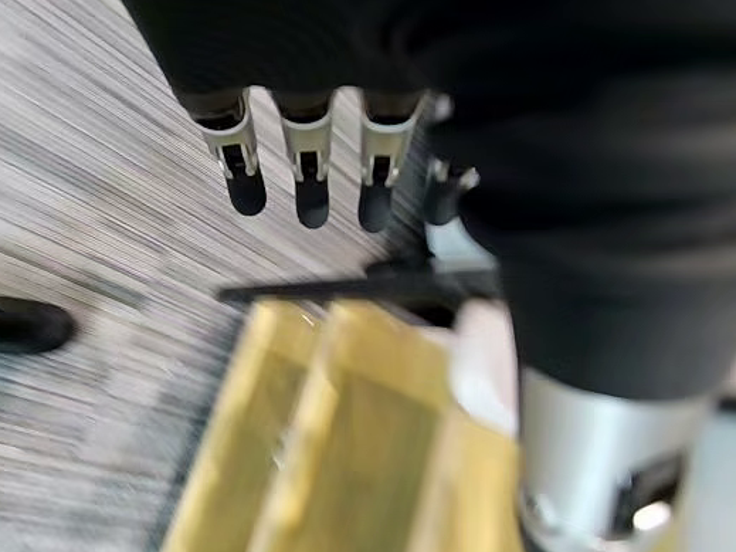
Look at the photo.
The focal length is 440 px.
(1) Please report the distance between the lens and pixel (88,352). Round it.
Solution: approximately 22 inches
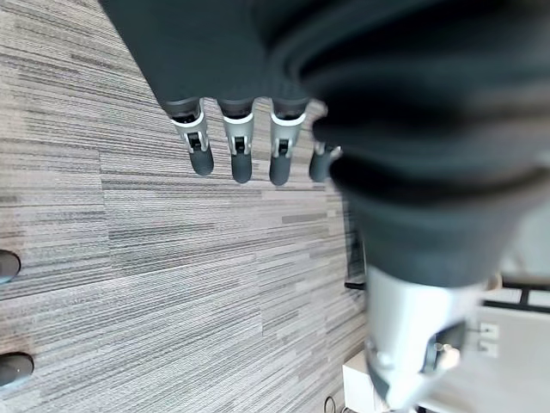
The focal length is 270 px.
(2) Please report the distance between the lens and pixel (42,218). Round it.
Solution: approximately 19 inches
